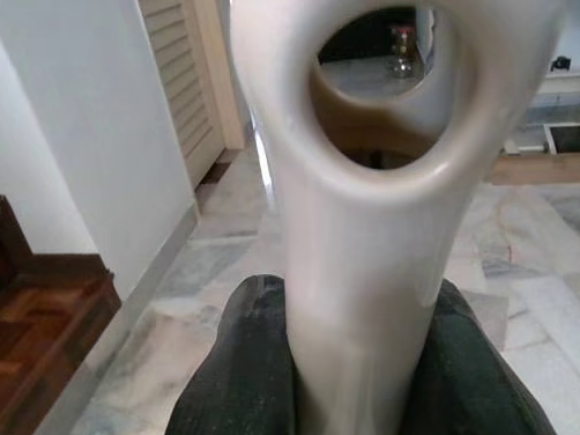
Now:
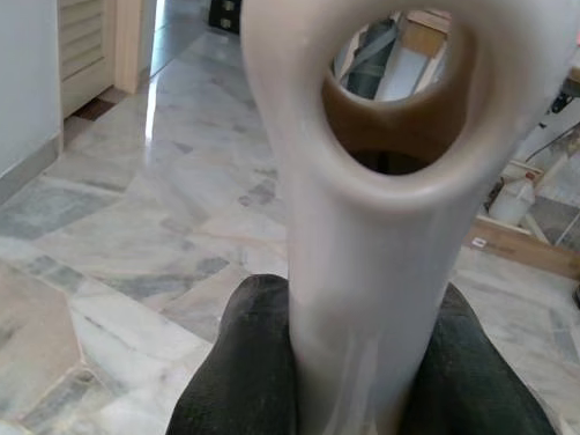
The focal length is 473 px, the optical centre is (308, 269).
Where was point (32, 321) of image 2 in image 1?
hidden
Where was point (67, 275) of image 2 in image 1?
hidden
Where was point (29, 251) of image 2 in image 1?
[194, 305]
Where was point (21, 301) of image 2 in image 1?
[198, 347]
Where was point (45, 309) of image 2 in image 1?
hidden
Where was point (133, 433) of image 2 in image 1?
out of view
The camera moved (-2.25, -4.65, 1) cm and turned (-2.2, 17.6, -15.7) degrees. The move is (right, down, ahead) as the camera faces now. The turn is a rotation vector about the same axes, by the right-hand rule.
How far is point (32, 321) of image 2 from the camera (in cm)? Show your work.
In image 1: hidden, so can't triangulate
Depth: about 101.2 cm
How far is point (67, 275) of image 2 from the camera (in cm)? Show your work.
In image 1: hidden, so can't triangulate
Depth: about 114.0 cm
